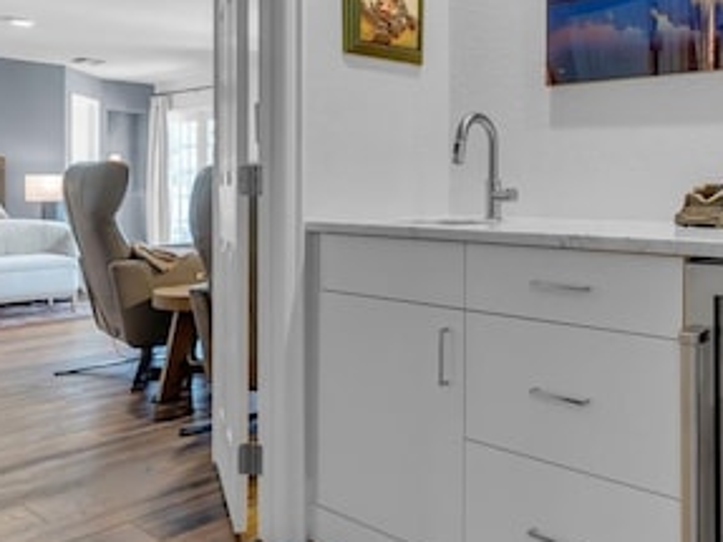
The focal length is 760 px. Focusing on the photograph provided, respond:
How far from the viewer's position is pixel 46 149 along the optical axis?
27.2 feet

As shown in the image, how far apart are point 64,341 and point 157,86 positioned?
5.20 m

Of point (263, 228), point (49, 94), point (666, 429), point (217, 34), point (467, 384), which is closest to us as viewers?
point (666, 429)

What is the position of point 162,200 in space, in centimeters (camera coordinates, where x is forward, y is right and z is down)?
(948, -238, -89)

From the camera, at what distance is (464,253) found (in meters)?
1.77

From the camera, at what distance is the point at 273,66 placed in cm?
206

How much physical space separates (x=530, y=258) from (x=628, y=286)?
0.78 feet

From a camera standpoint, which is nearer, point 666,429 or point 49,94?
point 666,429

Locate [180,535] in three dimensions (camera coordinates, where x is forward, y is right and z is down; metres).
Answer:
(2.32, -0.51, 0.75)

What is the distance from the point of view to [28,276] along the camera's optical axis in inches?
245

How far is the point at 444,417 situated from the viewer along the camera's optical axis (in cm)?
185

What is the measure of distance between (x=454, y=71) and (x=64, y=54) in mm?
6257

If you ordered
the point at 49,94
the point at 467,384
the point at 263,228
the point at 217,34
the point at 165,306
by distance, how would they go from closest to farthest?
1. the point at 467,384
2. the point at 263,228
3. the point at 217,34
4. the point at 165,306
5. the point at 49,94

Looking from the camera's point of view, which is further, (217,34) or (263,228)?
(217,34)

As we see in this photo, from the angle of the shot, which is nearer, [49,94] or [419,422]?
[419,422]

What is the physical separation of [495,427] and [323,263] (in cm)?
68

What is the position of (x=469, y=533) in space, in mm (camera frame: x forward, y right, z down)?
(1807, 259, 600)

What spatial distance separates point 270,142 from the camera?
208 centimetres

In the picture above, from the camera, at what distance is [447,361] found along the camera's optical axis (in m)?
1.83

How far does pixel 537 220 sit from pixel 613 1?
0.67 m

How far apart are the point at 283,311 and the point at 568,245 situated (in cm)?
88

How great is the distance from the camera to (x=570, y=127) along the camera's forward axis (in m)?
2.22

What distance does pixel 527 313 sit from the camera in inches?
64.9
